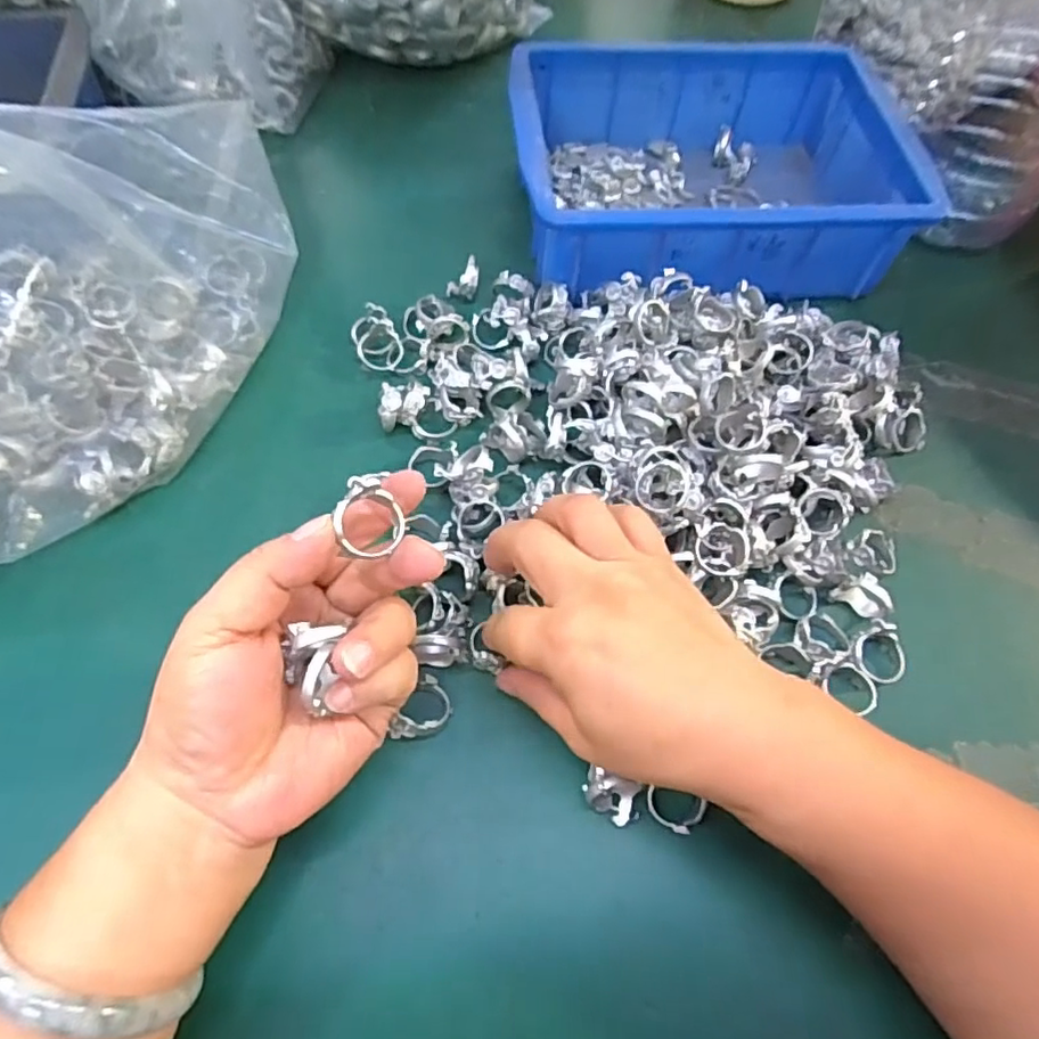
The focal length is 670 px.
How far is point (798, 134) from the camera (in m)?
0.407
